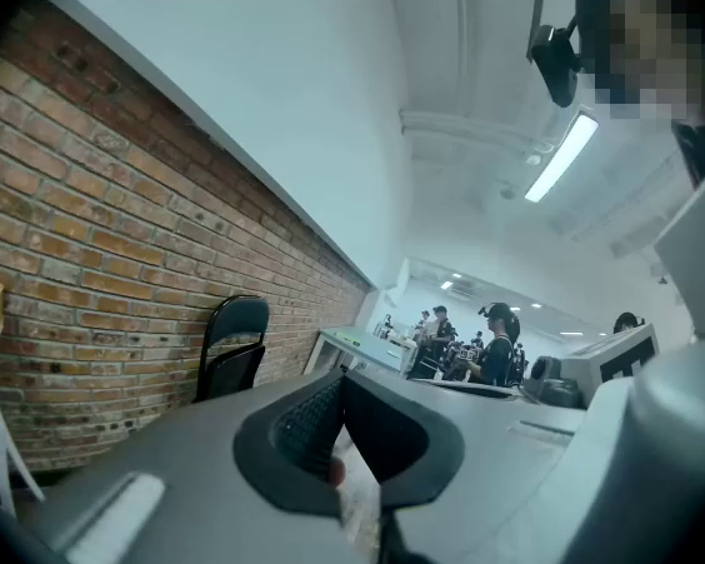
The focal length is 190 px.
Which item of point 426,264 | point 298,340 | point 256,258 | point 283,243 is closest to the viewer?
point 256,258

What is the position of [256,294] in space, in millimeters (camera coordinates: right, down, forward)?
(-479, 64, 881)

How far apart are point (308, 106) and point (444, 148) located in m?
2.026

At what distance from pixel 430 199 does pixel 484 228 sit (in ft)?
3.405

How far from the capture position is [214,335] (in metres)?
0.586

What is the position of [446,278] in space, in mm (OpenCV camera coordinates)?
(3051, -115, 5773)

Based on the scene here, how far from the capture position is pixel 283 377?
1.412 meters

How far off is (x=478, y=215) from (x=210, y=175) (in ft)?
11.796

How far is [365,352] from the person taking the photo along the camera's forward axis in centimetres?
165.3

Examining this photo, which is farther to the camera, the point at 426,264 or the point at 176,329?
the point at 426,264

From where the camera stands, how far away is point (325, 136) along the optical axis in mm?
694

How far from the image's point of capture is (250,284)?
823 mm

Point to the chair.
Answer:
(234, 344)

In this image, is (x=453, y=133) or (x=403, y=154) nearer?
(x=453, y=133)

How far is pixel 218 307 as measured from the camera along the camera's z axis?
0.599 meters

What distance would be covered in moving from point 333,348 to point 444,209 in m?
2.879

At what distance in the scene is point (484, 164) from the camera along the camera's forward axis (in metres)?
1.773

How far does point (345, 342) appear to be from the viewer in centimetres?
167.7
